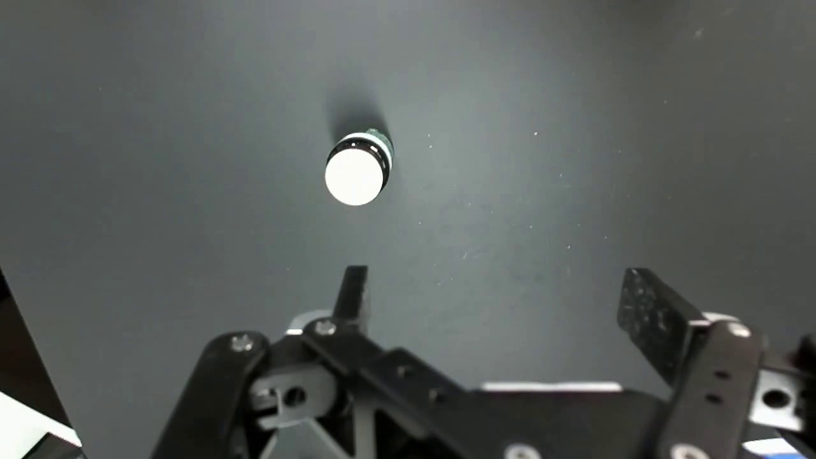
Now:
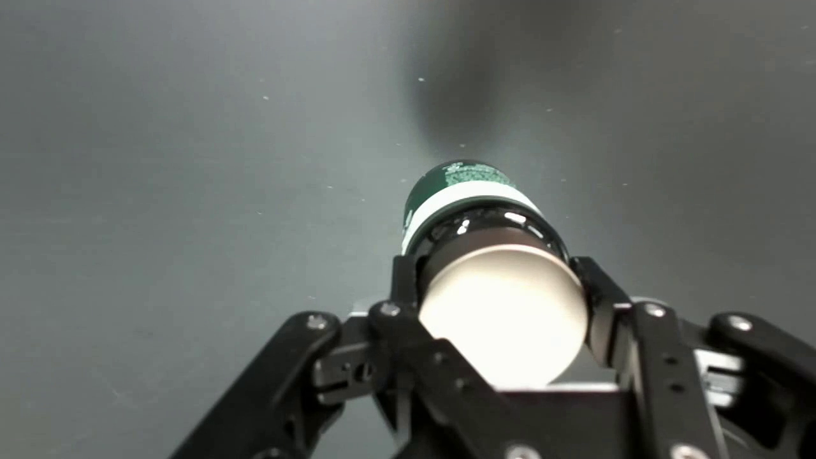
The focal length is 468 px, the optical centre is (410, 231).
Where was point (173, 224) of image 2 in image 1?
[362, 231]
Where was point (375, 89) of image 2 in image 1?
[508, 139]
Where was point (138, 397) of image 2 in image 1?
hidden
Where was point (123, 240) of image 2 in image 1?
[325, 243]
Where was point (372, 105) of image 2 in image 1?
[505, 149]
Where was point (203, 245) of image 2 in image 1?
[380, 245]
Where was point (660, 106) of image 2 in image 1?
[698, 146]
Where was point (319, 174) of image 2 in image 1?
[465, 195]
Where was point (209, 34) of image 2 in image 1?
[401, 106]
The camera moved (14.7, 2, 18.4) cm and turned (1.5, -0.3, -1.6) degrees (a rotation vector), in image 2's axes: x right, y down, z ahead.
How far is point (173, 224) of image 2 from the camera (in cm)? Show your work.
In image 1: (362, 231)
Lens distortion: small
Without the rotation = (362, 231) rotated by (-1.5, 0.3, 1.6) degrees = (364, 242)
Shift in x = 364 - 173 = 191 px
Pixels from centre = 364 - 410 = -46 px
Depth = (focal length × move right - pixels from centre × move ahead) / shift = (468 × 14.7 - (-46) × 18.4) / 191 = (6879.6 - (-846.4)) / 191 = 7726 / 191 = 40.5 cm
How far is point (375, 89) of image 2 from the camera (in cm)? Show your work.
In image 1: (508, 139)
Lens distortion: small
Without the rotation = (508, 139) rotated by (-1.5, 0.3, 1.6) degrees = (512, 154)
Shift in x = 512 - 375 = 137 px
Pixels from centre = 512 - 410 = 102 px
Depth = (focal length × move right - pixels from centre × move ahead) / shift = (468 × 14.7 - 102 × 18.4) / 137 = (6879.6 - 1876.8) / 137 = 5002.8 / 137 = 36.5 cm
